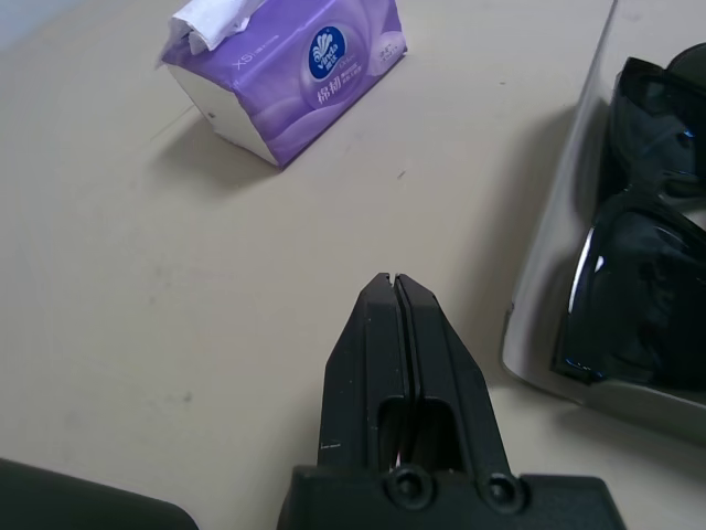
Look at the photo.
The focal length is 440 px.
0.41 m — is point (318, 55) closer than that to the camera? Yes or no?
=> yes
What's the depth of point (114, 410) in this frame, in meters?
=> 0.208 m
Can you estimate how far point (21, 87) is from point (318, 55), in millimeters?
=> 500 mm
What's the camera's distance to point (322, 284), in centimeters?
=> 20.7 cm
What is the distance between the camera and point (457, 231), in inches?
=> 7.8 in
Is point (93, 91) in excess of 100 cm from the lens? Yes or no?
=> no
